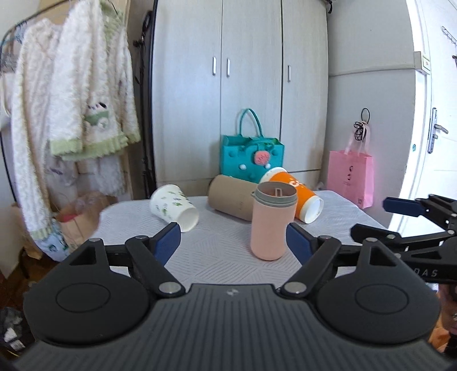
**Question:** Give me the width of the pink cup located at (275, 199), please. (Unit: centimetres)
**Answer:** 5.7

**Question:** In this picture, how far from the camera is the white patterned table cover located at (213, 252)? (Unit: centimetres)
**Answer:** 32.3

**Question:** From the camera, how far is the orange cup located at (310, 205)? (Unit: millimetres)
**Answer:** 389

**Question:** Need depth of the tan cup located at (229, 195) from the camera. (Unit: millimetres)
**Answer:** 407

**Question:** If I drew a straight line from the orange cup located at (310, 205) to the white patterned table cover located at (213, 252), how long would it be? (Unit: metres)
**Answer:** 0.204

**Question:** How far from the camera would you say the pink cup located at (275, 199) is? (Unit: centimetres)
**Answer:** 26.8

